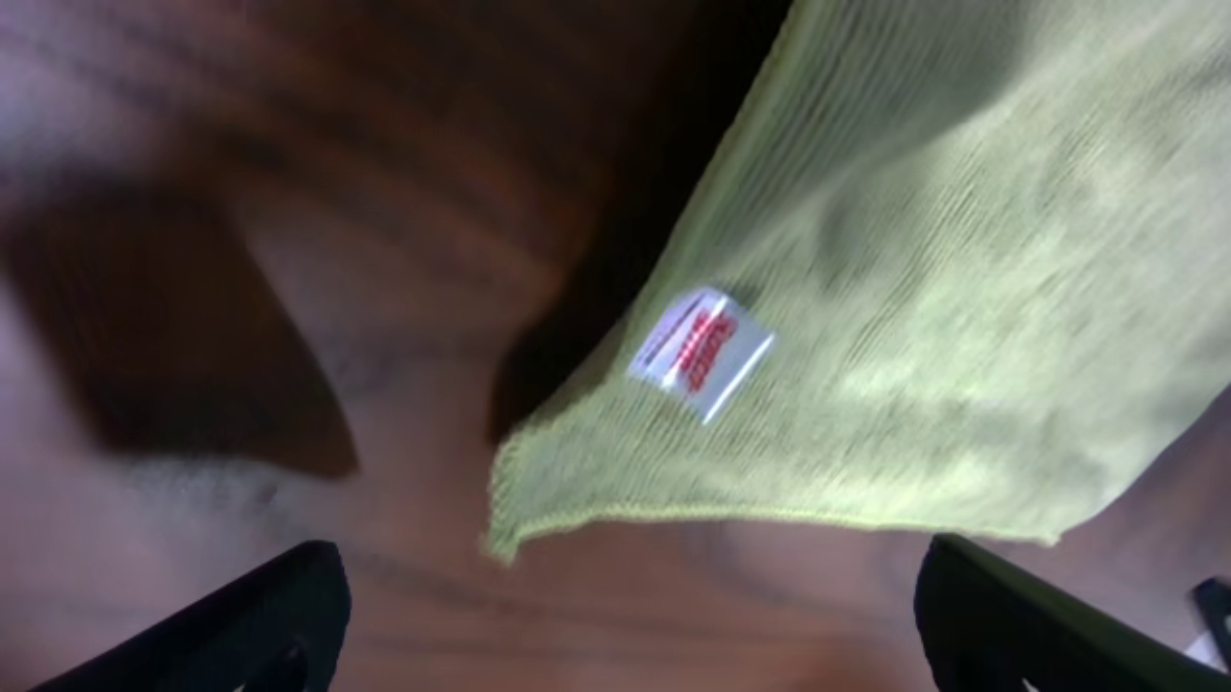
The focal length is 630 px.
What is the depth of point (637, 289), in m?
0.117
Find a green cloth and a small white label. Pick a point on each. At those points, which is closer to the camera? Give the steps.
Green cloth: at (954, 218), depth ≈ 14.2 cm
Small white label: at (706, 345), depth ≈ 11.7 cm
Comparison: 11.7 < 14.2
Answer: small white label
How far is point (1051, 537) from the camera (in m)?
0.285
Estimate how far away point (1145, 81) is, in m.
0.153
